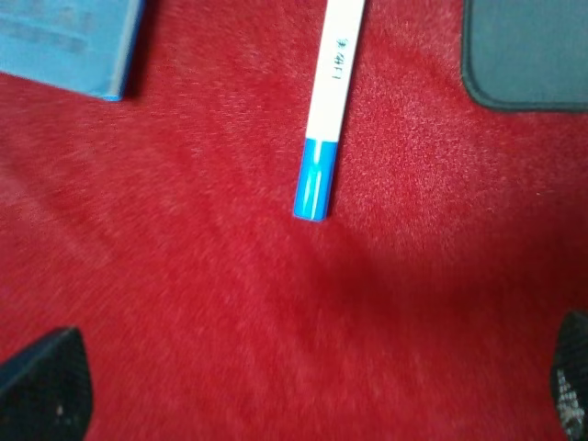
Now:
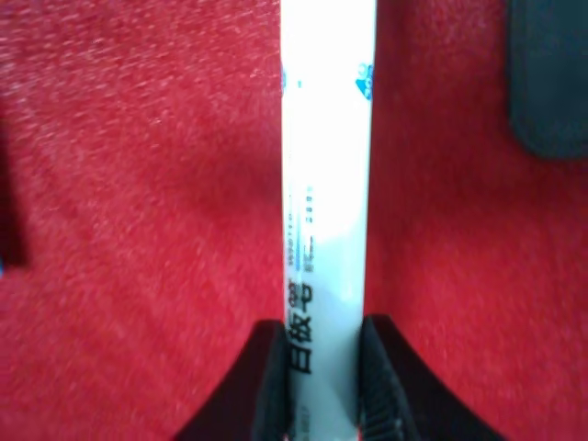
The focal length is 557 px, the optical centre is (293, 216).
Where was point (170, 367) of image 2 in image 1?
[243, 183]
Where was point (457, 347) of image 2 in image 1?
[416, 216]
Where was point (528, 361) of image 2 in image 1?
[459, 237]
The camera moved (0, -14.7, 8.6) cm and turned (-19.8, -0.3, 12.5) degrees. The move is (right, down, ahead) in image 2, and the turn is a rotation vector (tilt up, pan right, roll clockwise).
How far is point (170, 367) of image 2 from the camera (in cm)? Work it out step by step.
Match in image 1: (243, 183)
Lens distortion: small
With the camera's turn undone = (243, 183) rotated by (19.8, 0.3, -12.5) degrees = (213, -8)
Parallax in y = -8 - 367 = -375 px
Pixels from centre = -8 - 216 = -224 px
Depth = (focal length * move down - pixels from centre * move ahead) / parallax = (557 * (-14.7) - (-224) * 8.6) / (-375) = (-8187.9 - (-1926.4)) / (-375) = -6261.5 / (-375) = 16.7 cm
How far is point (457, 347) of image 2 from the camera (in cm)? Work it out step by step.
Match in image 1: (416, 216)
Lens distortion: small
With the camera's turn undone = (416, 216) rotated by (19.8, 0.3, -12.5) degrees = (403, -13)
Parallax in y = -13 - 347 = -360 px
Pixels from centre = -13 - 216 = -229 px
Depth = (focal length * move down - pixels from centre * move ahead) / parallax = (557 * (-14.7) - (-229) * 8.6) / (-360) = (-8187.9 - (-1969.4)) / (-360) = -6218.5 / (-360) = 17.3 cm
